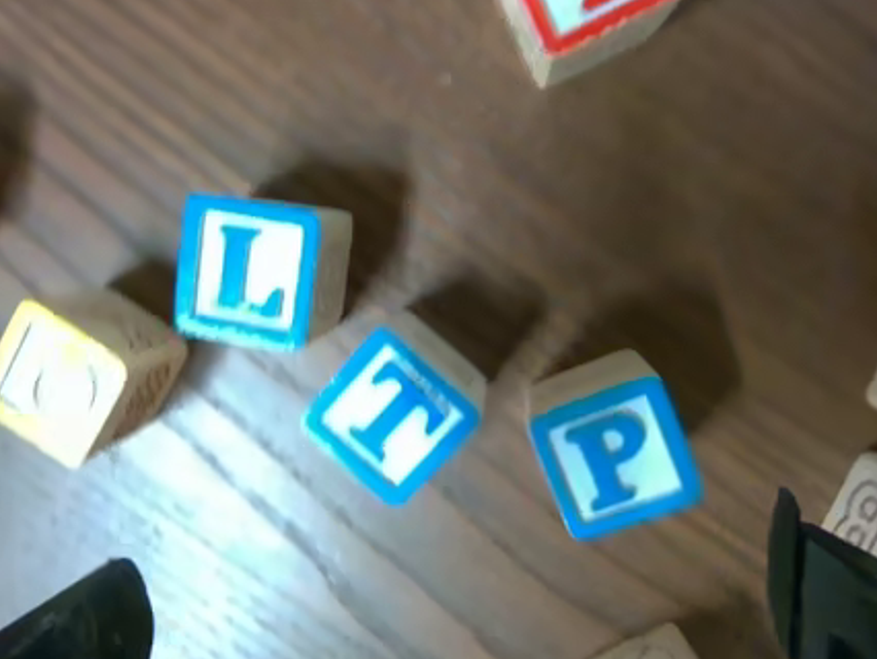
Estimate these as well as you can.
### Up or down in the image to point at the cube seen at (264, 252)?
Up

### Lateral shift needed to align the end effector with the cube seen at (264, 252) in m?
0.04 m left

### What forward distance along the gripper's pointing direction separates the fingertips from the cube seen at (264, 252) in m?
Roughly 0.06 m

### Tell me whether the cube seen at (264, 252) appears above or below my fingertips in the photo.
Above

